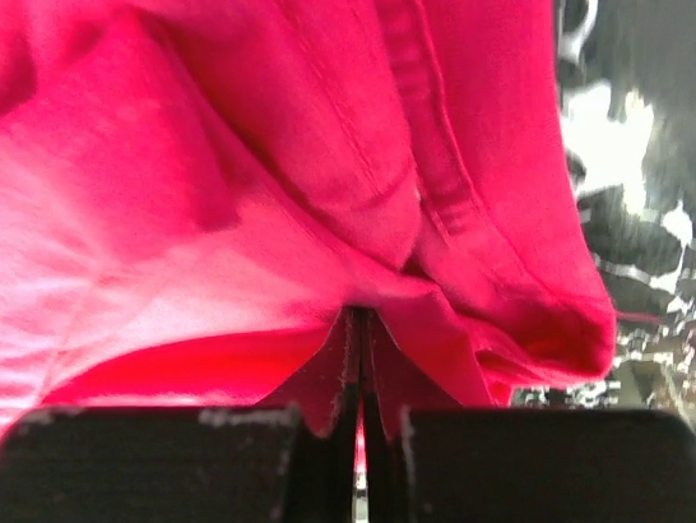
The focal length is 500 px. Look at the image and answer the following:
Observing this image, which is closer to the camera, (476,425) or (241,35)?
(476,425)

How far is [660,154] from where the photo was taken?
0.346ft

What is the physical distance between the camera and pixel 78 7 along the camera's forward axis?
2.85 inches

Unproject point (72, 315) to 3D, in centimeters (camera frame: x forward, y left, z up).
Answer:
(12.2, 6.7, -1.3)

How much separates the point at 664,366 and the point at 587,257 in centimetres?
13.4

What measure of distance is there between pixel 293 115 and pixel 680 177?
90 millimetres

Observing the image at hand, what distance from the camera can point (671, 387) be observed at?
0.785 feet

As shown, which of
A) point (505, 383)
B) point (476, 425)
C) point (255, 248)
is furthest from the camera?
point (505, 383)

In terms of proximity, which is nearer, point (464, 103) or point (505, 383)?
point (464, 103)

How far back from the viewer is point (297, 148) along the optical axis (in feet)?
0.31

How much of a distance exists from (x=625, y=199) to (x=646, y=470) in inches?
4.04

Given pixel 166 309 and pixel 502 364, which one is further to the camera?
pixel 502 364

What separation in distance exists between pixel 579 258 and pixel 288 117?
78 millimetres

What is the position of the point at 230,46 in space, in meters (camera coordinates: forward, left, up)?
(0.079, 0.019, 0.034)

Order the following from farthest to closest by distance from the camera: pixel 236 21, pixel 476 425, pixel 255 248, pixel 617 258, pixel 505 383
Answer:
pixel 505 383 > pixel 617 258 > pixel 255 248 > pixel 236 21 > pixel 476 425

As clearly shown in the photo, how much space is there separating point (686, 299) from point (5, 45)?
0.628ft

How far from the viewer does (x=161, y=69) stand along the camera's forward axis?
0.08m

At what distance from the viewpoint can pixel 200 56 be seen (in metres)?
0.08

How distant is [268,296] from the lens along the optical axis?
0.411 feet

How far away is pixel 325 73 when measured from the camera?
0.272ft

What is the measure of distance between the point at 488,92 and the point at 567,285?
61 mm

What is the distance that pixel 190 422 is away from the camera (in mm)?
35

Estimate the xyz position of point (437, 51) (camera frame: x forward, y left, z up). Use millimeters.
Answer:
(82, -15, 35)
